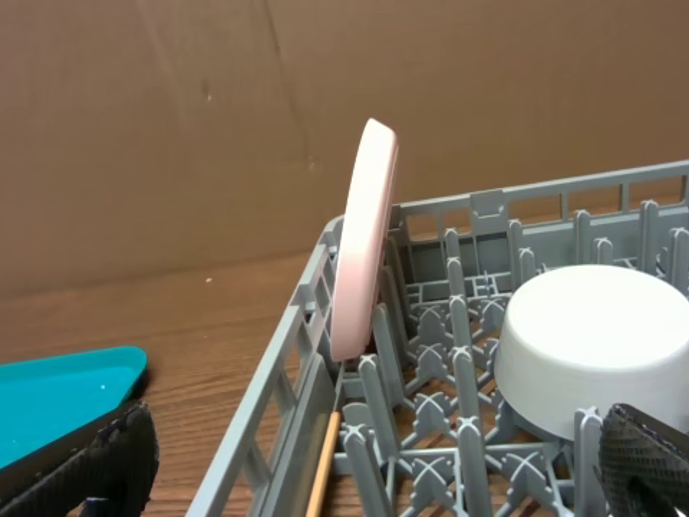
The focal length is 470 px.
Q: Which is farther out, point (x=359, y=333) or point (x=472, y=124)? Answer in a sentence.
A: In this photo, of point (x=359, y=333) and point (x=472, y=124), the more distant one is point (x=472, y=124).
Q: is point (x=114, y=464) closer than 10 centimeters to the camera
Yes or no?
A: Yes.
Q: Which one is closer to the lens, the thin wooden stick at (x=323, y=460) or point (x=75, y=369), in this image? Answer in a sentence.
A: Out of the thin wooden stick at (x=323, y=460) and point (x=75, y=369), closest to the camera is the thin wooden stick at (x=323, y=460).
Q: Between point (x=52, y=422) and point (x=409, y=140), what's closest to the camera? Answer in a sentence.
A: Measured from the camera, the closer of point (x=52, y=422) and point (x=409, y=140) is point (x=52, y=422).
Q: How much distance separates the camera from point (x=287, y=230)? Answer in a sentence.
A: Point (x=287, y=230) appears at a camera distance of 64.9 centimeters.
Q: Please estimate how far the thin wooden stick at (x=323, y=460) lies from point (x=472, y=124). Answer in a sentence.
A: Taking depth into account, the thin wooden stick at (x=323, y=460) and point (x=472, y=124) are 42.6 centimeters apart.
Q: Between point (x=75, y=369) and point (x=287, y=230), what's the distance? Answer in a sentence.
A: Point (x=75, y=369) and point (x=287, y=230) are 29.4 centimeters apart.
